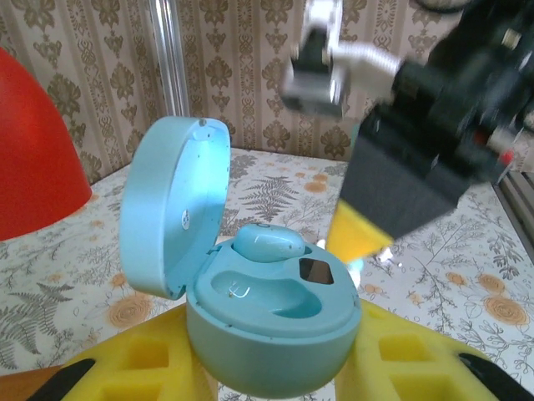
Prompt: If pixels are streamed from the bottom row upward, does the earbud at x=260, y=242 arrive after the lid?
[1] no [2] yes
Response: 1

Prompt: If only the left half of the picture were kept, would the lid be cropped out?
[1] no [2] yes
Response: 1

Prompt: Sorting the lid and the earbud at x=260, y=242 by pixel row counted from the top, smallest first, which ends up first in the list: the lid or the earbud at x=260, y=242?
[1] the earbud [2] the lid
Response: 2

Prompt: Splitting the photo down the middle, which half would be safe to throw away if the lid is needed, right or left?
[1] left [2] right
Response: 2

